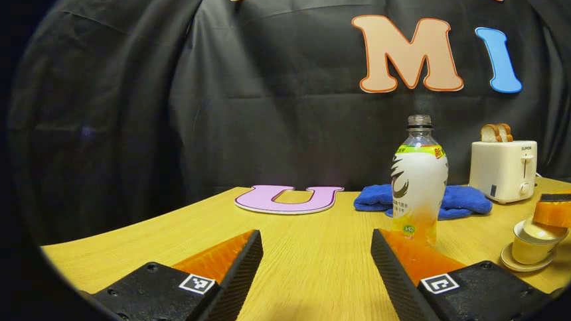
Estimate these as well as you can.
The spot at 265,60 is how far from the camera? I need it in m. Number only. 0.670
I'd like to know which is nearer the camera: the spot at 494,102 or the spot at 314,270. spot at 314,270
Tell me the distance from the viewpoint to the spot at 157,126. I need it in m. Number only. 0.699
Depth estimate for the spot at 167,52, please. I need it in m. Number only. 0.660
I need the actual distance from the spot at 494,102 to the spot at 464,84, not the on-screen one. I need it in m. Number only. 0.151
